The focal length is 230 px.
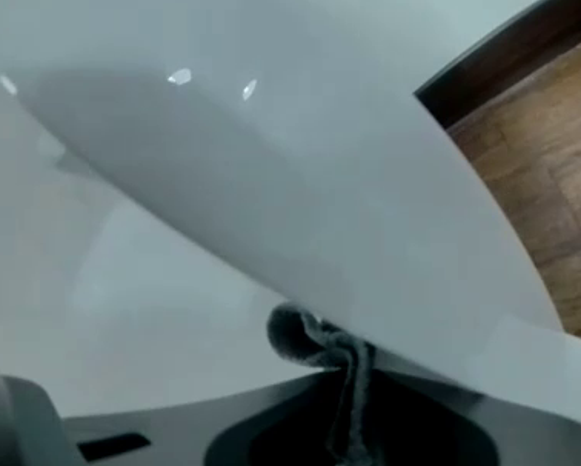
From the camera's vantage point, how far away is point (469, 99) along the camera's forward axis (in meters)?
0.30

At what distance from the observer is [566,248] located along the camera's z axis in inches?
3.44

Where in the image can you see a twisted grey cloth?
(352, 400)

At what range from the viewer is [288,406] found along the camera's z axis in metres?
0.07

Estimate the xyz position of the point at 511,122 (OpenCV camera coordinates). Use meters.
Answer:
(0.282, -0.162, 0.205)

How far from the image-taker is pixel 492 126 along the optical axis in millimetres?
236

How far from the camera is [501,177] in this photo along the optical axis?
7.05 inches

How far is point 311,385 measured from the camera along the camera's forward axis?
0.08m

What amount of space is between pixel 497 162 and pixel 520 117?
8.9 centimetres

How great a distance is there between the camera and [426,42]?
289mm

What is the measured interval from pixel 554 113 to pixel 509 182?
120mm

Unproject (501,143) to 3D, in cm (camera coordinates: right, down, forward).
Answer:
(25.6, -12.3, 20.4)

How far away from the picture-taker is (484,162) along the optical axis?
216 mm
